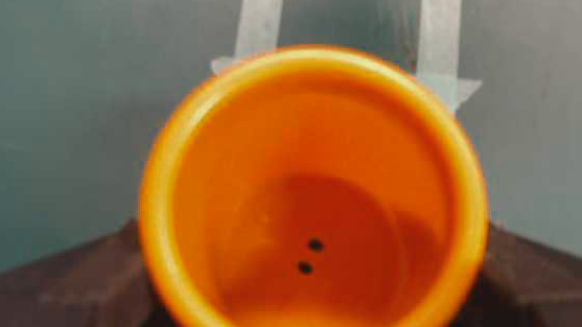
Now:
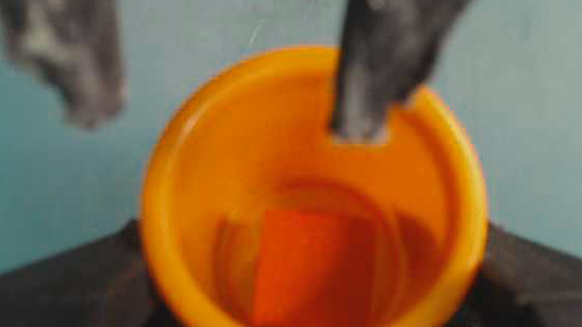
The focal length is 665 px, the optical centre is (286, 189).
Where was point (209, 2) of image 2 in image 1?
out of view
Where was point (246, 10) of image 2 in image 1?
out of view
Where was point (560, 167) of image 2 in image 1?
out of view
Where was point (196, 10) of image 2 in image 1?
out of view
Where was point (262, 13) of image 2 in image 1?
out of view
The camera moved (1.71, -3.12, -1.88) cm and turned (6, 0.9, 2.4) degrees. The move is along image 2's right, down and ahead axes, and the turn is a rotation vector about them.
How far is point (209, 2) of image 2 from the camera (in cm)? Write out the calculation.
Match in image 1: out of view, so can't triangulate
Depth by eye ≈ 25.1 cm
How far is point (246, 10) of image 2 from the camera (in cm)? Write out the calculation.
Match in image 1: out of view, so can't triangulate
Depth by eye ≈ 24.9 cm
